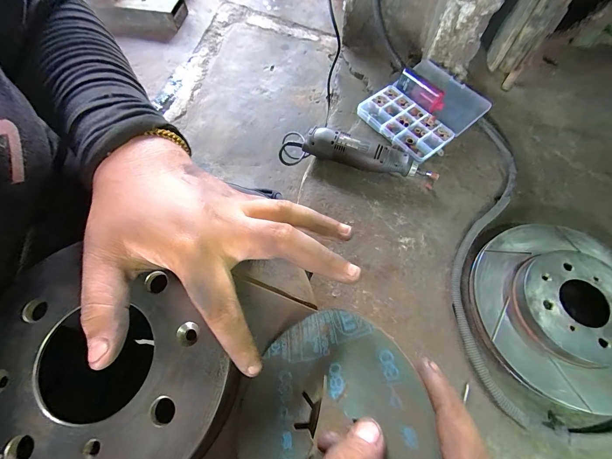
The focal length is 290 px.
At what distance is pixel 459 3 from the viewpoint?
1.722ft

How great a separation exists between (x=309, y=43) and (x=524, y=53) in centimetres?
73.6

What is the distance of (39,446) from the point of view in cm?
14.9

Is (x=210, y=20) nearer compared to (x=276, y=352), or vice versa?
(x=276, y=352)

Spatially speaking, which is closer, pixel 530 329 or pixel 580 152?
pixel 530 329

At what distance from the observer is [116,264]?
0.15 m

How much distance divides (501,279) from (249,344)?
1.360 feet

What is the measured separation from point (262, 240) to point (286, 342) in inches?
2.76

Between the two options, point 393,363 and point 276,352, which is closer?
point 393,363

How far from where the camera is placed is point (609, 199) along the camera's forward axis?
1.684ft

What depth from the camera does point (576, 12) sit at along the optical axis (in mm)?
588

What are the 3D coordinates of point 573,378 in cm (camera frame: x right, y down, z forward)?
(33.8, 18.9, 36.9)

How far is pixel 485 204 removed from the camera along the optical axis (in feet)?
1.64

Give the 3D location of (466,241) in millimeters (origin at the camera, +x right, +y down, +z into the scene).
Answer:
(258, 19, 470)

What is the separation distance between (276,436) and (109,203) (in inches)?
6.21

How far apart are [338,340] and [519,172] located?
536mm

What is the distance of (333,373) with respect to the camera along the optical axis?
15.7 centimetres

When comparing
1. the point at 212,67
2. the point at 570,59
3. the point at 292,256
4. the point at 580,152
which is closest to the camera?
the point at 292,256

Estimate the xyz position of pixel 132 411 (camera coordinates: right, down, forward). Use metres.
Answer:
(-0.091, 0.096, 0.154)

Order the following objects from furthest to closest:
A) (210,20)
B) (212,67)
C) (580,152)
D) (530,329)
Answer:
1. (210,20)
2. (212,67)
3. (580,152)
4. (530,329)

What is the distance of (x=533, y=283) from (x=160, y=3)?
4.734 ft

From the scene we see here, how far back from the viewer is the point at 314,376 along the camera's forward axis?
0.16 metres

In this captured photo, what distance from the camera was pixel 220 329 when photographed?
153mm
